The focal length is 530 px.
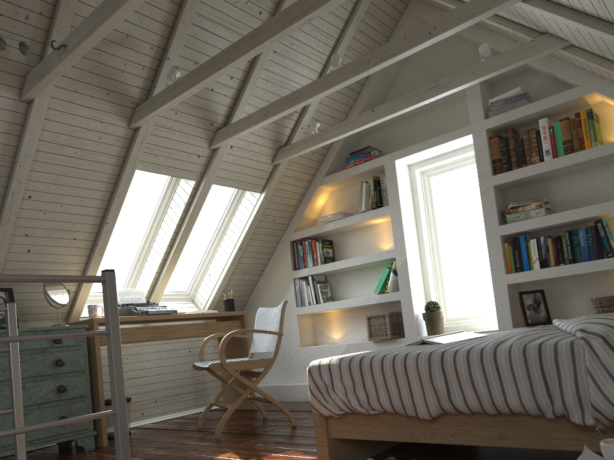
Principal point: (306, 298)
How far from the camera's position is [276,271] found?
474cm

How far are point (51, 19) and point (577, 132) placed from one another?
9.58ft

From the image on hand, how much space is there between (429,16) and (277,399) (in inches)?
127

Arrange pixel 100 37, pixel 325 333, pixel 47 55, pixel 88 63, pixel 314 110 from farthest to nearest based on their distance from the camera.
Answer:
pixel 325 333 > pixel 314 110 > pixel 88 63 > pixel 47 55 > pixel 100 37

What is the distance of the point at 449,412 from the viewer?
170 centimetres

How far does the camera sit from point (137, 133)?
3126 millimetres

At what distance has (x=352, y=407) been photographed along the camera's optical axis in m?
1.90

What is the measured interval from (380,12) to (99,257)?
259 cm

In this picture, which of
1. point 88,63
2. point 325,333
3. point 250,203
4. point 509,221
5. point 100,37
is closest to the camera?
point 100,37

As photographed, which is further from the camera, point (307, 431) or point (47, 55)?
point (307, 431)

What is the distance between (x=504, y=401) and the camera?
1.56 metres

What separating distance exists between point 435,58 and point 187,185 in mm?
2061

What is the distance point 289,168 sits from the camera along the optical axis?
4.16 meters

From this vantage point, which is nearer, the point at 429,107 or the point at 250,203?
the point at 429,107

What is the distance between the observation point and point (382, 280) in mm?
4058

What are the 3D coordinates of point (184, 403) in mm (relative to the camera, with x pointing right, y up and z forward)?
(-1025, -878, 4407)

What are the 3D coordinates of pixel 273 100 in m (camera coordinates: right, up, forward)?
(-0.23, 1.36, 3.64)

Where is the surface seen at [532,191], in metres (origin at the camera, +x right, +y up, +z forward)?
(1.49, 0.71, 3.49)

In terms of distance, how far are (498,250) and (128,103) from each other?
2442 mm

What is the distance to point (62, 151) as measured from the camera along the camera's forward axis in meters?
2.95

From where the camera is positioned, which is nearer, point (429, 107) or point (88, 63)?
point (88, 63)

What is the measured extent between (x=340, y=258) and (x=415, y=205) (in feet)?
2.66

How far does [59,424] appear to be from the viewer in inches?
59.3
